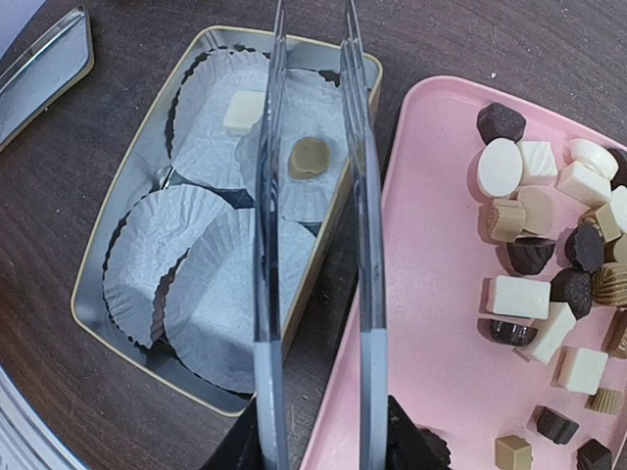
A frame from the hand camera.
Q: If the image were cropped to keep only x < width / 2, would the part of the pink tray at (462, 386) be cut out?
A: yes
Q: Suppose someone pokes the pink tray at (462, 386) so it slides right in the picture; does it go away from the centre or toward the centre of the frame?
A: away from the centre
